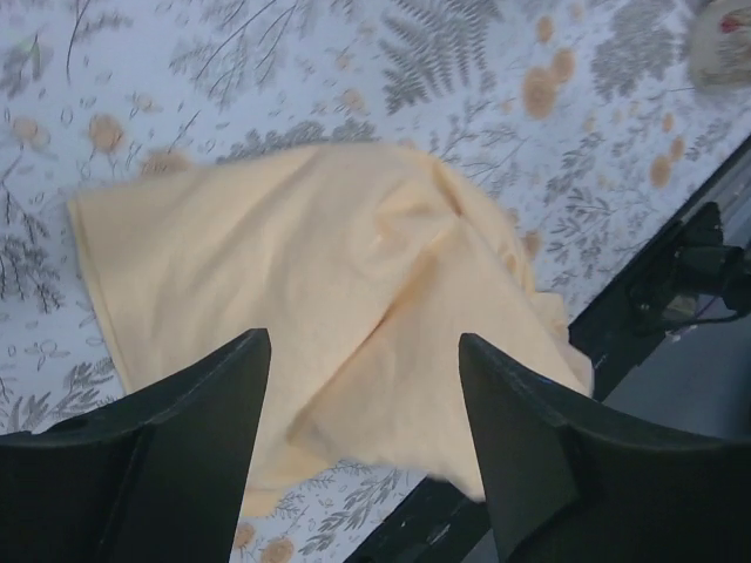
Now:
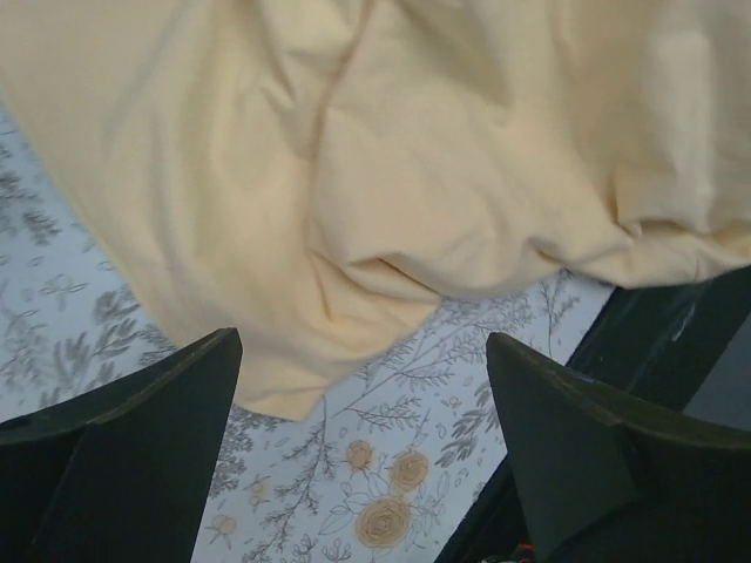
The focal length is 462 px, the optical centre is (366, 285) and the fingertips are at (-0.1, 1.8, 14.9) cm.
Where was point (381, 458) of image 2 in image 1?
[259, 540]
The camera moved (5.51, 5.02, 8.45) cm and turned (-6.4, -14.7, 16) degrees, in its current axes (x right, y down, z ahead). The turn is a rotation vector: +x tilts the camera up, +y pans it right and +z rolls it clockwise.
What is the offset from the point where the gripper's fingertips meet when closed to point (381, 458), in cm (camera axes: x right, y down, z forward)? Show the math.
Match in image 1: (259, 540)
Lens distortion: small
Corrected for the turn = (259, 540) rotated by (6.4, 14.7, -16) degrees = (443, 477)
Shift in x = 443 - 381 = 62 px
Pixels from centre = 443 - 366 = 77 px
Depth = (focal length · move right - pixels from centre · move ahead) / shift = (462 · 5.51 - 77 · 8.45) / 62 = (2545.62 - 650.65) / 62 = 1894.97 / 62 = 30.6 cm
Right of the camera = (x - centre x) · depth / focal length = (381 - 366) · 30.6 / 462 = 1.0 cm
Down from the camera = (y - centre y) · depth / focal length = (458 - 285) · 30.6 / 462 = 11.5 cm
Offset = (right, down, depth) - fingertips = (1.0, 11.5, 30.6) - (-0.1, 1.8, 14.9) = (1.1, 9.7, 15.7) cm
Would the fingertips close on that exact spot? no
